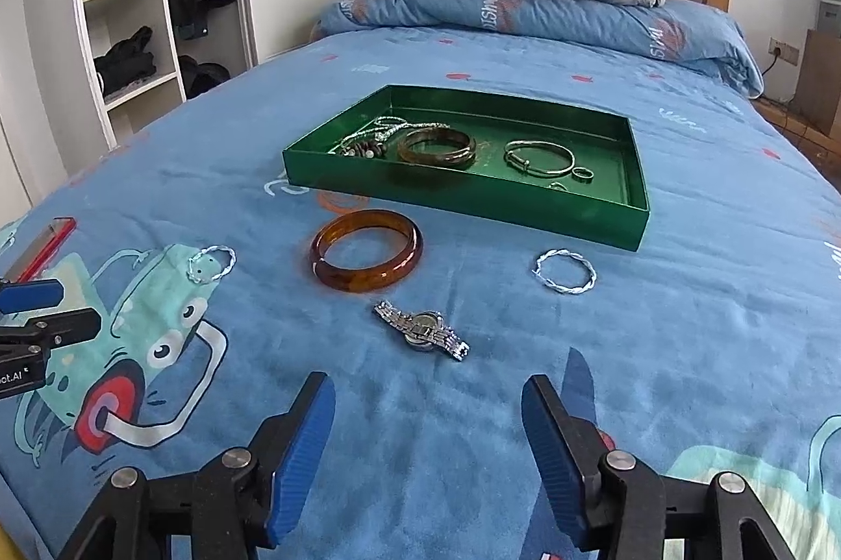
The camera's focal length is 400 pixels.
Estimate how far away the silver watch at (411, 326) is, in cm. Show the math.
Physical size ~ 5.0 cm
Edges: (380, 318), (465, 341)
Apparent size = sqrt((465 - 380)**2 + (341 - 318)**2) = 88 px
Distance from the camera = focal length * physical size / apparent size = 400 * 5.0 / 88 = 22.7 cm
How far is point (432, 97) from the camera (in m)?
0.460
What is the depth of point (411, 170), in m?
0.290
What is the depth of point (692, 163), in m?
0.390
